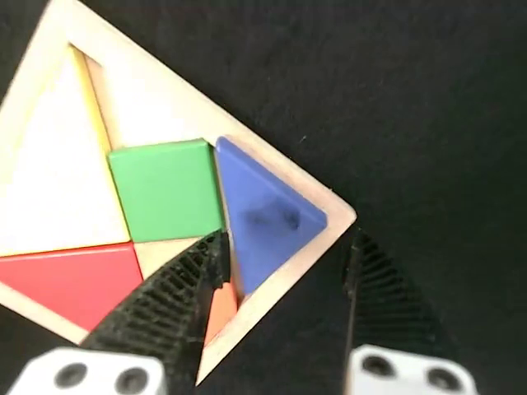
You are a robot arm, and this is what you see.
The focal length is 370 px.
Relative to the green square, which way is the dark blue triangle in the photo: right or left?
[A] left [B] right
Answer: B
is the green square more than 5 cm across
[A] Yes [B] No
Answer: B
